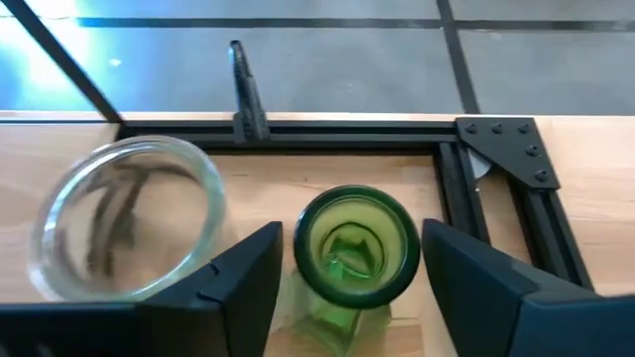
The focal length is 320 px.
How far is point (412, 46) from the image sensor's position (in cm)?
158.8

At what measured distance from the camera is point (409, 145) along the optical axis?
24.7cm

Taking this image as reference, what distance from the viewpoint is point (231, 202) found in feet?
0.757

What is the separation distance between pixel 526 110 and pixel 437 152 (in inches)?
56.39

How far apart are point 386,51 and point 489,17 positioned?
643mm

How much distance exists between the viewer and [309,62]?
1.522 m

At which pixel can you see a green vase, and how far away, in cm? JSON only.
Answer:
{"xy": [354, 247], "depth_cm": 11.2}

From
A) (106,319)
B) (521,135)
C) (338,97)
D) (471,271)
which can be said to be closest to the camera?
(106,319)

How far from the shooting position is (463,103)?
4.641ft

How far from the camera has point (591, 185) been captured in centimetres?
22.9

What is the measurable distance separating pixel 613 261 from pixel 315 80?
4.512 feet

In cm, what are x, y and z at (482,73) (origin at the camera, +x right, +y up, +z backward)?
(74.3, 49.2, -150.4)

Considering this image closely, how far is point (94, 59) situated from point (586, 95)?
2.290 meters

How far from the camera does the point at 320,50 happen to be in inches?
61.57

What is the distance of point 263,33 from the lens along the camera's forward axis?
1619 millimetres

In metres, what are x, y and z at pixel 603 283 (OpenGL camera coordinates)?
(0.173, -0.065, -0.198)

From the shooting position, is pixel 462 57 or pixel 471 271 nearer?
pixel 471 271

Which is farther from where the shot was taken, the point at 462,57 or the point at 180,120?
the point at 462,57
